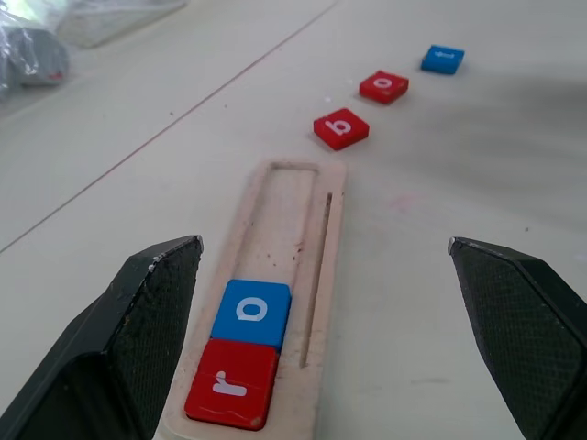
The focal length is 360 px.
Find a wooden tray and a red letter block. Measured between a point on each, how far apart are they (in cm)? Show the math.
Wooden tray: pixel (286, 228), depth ≈ 19.8 cm
Red letter block: pixel (341, 128), depth ≈ 25.0 cm
Difference across the image ≈ 7.8 cm
Depth difference = 25.0 - 19.8 = 5.2 cm
Distance = √(difference across the image² + depth difference²) = √(7.8² + 5.2²) = 9.4 cm
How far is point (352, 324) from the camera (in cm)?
15.8
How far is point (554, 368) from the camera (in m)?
0.063
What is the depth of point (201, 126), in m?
0.275
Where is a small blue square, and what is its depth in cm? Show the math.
Pixel: (253, 311)
Edges: (220, 305), (287, 318)
Apparent span = √((287 - 220)² + (318 - 305)²) = 68 px
True span ≈ 3.1 cm
Depth = focal length · true span / apparent span = 360 · 3.1 / 68 = 16.4 cm
